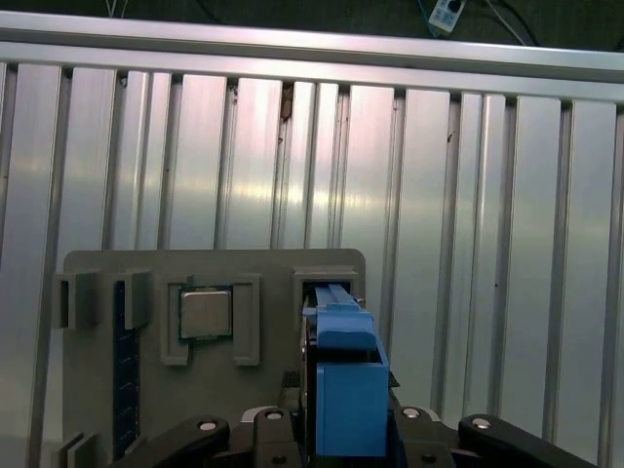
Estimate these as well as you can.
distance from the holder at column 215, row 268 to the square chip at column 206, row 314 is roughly 31 mm
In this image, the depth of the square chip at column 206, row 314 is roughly 250 mm.
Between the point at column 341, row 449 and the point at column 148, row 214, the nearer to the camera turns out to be the point at column 341, row 449.
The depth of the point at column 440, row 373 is 272 mm.
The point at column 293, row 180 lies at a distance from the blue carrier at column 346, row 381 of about 183 mm.
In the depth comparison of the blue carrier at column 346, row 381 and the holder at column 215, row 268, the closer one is the blue carrier.
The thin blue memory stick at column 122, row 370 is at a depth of 244 mm.
